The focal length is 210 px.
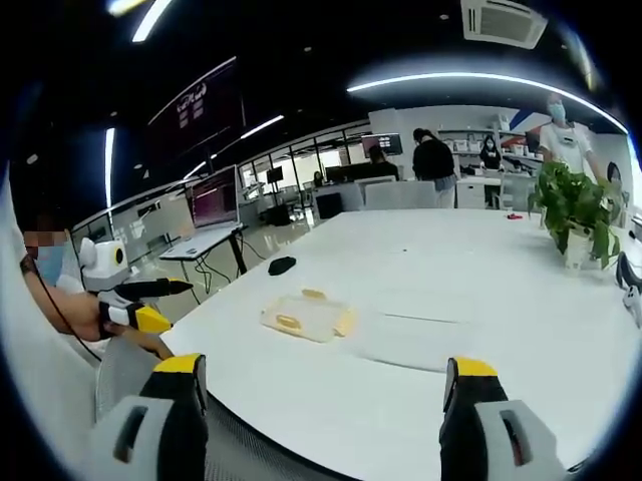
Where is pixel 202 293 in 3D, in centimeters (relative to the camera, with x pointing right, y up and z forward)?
(-156.5, -47.6, 240.8)

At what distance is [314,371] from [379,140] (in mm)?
3204

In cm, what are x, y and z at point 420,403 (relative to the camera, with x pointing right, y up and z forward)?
(12.4, -18.5, 19.7)

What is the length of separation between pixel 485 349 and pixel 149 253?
5741mm

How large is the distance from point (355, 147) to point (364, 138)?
2.560 m

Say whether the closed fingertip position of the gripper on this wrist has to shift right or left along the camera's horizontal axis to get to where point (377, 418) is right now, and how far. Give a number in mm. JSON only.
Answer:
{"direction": "right", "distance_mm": 56}

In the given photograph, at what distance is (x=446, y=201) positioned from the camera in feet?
7.321

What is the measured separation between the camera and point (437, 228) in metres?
0.742

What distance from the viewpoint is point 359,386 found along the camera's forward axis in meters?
0.250

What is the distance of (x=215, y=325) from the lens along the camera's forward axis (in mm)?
447

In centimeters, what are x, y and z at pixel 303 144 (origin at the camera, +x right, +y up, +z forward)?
(-51.3, 302.8, 513.0)

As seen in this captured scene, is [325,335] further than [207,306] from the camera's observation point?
No

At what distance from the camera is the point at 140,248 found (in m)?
3.714

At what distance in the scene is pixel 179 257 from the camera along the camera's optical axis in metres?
0.612

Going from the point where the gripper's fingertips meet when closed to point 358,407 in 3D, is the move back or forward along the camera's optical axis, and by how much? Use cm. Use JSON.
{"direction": "forward", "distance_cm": 9.0}

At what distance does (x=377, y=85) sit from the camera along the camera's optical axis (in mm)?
3129

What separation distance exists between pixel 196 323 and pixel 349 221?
2.829 feet

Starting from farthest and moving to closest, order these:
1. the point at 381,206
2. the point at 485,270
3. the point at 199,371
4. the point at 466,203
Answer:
the point at 466,203 > the point at 381,206 > the point at 485,270 > the point at 199,371

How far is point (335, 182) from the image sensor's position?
448.1cm

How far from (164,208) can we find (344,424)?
5.735m

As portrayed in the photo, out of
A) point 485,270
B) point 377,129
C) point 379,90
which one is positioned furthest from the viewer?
point 377,129

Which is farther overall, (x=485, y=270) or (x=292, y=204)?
(x=292, y=204)

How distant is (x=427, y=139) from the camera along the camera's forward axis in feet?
6.398

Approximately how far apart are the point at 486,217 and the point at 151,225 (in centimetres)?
586.9

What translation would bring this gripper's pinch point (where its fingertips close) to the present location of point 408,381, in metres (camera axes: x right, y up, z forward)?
(0.107, -0.115, 0.108)

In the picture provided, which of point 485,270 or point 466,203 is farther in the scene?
point 466,203

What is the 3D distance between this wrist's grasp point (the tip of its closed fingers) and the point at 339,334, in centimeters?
24.0
